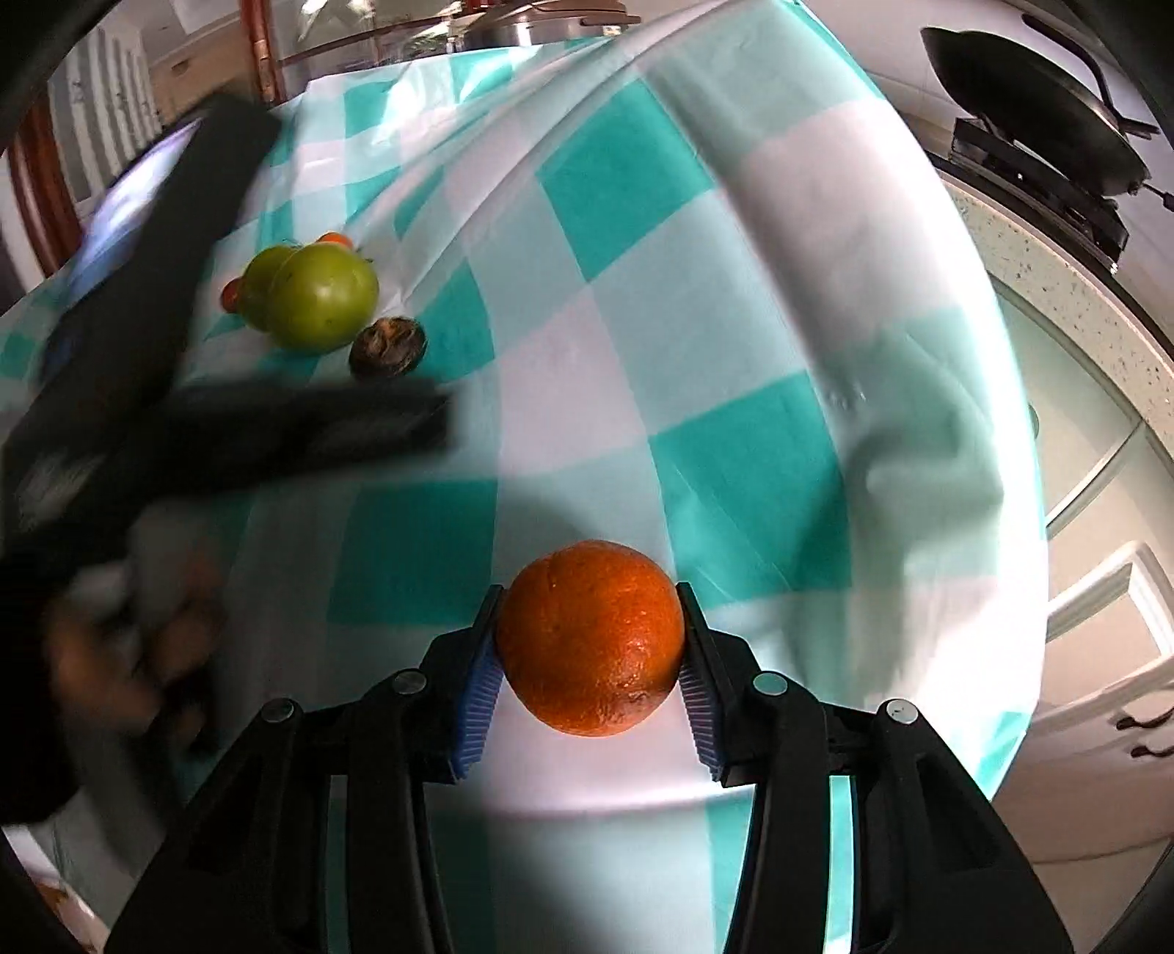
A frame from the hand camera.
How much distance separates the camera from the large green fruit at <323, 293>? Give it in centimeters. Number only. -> 19.5
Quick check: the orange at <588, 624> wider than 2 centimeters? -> Yes.
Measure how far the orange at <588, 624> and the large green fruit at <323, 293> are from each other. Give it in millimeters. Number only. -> 220
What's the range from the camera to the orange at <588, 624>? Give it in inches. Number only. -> 3.6
